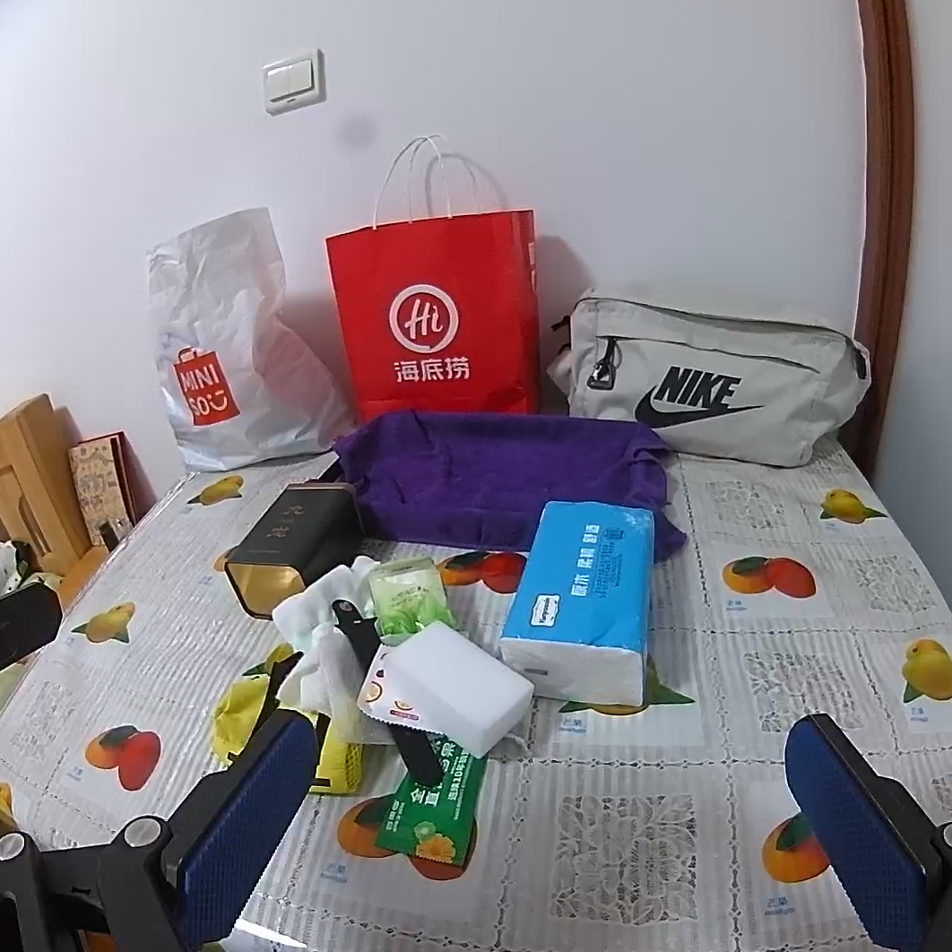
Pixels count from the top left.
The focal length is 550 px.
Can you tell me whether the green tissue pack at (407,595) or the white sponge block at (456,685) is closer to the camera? white sponge block
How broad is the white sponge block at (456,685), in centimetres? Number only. 6.0
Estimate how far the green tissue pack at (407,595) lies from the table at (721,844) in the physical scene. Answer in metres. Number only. 0.273
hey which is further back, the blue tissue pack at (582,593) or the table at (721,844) blue tissue pack
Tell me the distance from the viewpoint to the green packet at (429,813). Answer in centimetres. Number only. 28.9
